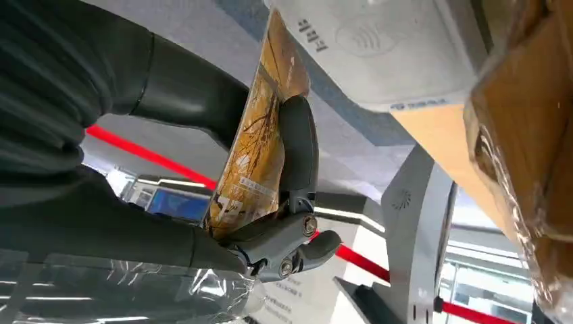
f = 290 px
How much distance separates the camera from the spot at (423, 102)?
Options: 12.4 cm | 19.3 cm

19.3 cm

Report the depth value at the spot at (440, 97).
Options: 10.6 cm | 18.4 cm

18.4 cm

Out of the spot at (541, 164) and the spot at (428, 100), which is closer in?
Options: the spot at (541, 164) | the spot at (428, 100)

the spot at (541, 164)

Which sits further from the lens, the spot at (521, 173) or the spot at (425, 104)?
Options: the spot at (425, 104) | the spot at (521, 173)

the spot at (425, 104)

What distance separates the spot at (521, 173) from the spot at (440, 97)?
Options: 17.6 cm | 30.3 cm | 10.3 cm

10.3 cm

does the camera sit more than 4 cm from the spot at (542, 212)
Options: Yes | No

Yes

Distance, the spot at (428, 100) to the spot at (423, 102)?

0.4 cm

